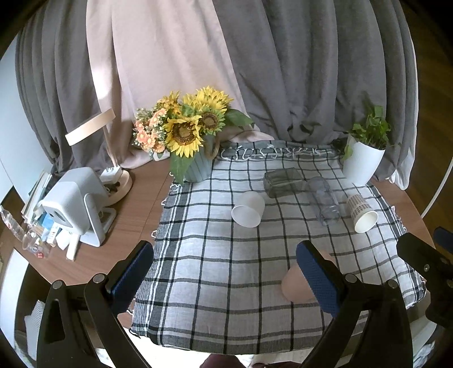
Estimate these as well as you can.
Input: Estimate the white cup near x=247, y=211's real width, not how big it looks in the image.
Output: around 6.4 centimetres
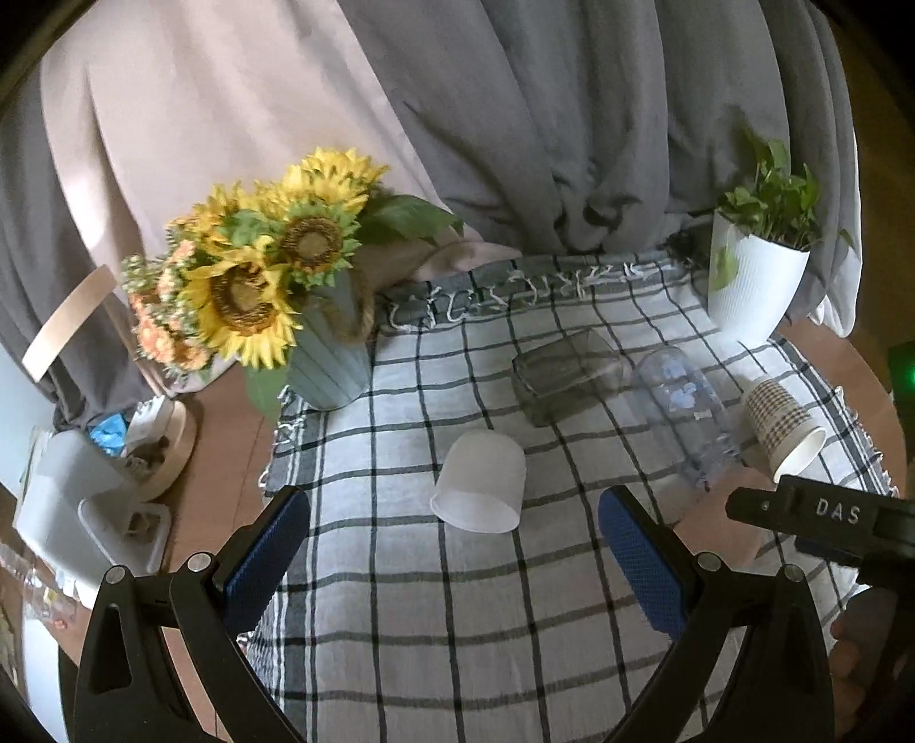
Input: Estimate the frosted white cup near x=481, y=480's real width, not how big it looks in the image.
Output: around 6.3 centimetres
